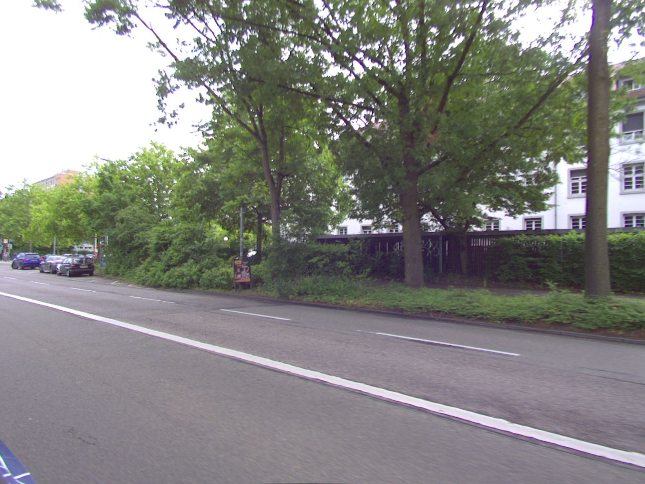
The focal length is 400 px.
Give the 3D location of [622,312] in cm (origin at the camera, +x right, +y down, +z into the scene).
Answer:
(599, 138, 828)

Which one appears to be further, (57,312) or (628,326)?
(57,312)

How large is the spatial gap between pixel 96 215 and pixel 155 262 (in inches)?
418

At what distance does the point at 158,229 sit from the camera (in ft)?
84.2

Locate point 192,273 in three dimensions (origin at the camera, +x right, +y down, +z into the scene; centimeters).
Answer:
(-579, 137, 1768)

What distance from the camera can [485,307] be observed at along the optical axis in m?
9.96

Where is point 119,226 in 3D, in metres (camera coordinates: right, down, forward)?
(-12.33, -0.91, 24.01)

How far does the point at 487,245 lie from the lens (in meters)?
20.2

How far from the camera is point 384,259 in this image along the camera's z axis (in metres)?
23.0

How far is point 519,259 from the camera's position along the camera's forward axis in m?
17.5

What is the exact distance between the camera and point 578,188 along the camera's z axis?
29.0 meters

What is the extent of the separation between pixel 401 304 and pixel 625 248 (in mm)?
10064

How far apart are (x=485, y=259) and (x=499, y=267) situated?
0.80 m

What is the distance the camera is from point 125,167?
36307 mm

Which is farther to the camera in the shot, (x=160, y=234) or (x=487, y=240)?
(x=160, y=234)

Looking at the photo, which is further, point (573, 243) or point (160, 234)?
point (160, 234)

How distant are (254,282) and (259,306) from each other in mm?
4334

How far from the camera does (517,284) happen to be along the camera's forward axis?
57.8ft

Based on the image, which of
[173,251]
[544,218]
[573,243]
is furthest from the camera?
[544,218]

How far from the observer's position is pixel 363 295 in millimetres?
12908

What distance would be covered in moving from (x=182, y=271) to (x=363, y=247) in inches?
377

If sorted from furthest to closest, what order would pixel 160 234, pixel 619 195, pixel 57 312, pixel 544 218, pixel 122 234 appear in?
pixel 544 218, pixel 619 195, pixel 122 234, pixel 160 234, pixel 57 312

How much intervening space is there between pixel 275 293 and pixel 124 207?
16792 mm
